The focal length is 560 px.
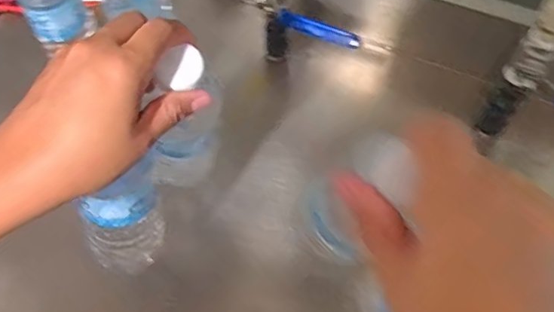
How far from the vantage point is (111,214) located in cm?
37.9

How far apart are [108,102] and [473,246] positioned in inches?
7.46

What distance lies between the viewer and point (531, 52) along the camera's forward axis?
1.618ft

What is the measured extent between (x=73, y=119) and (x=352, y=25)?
499mm

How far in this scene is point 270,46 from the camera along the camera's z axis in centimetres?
65.8

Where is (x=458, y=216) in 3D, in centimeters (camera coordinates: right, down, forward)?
(6.7, 2.2, 21.9)

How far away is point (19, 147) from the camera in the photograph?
0.29 meters

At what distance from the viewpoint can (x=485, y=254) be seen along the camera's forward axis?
8.56 inches

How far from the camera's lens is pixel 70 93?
0.29m

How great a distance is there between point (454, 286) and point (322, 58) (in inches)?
17.90

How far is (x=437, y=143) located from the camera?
232 mm

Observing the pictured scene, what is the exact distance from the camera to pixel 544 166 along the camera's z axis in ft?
2.23

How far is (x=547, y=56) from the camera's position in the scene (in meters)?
0.49

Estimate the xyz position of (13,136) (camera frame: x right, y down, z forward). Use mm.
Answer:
(-144, -11, 293)

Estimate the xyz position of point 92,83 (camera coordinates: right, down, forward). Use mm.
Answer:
(-100, -40, 291)
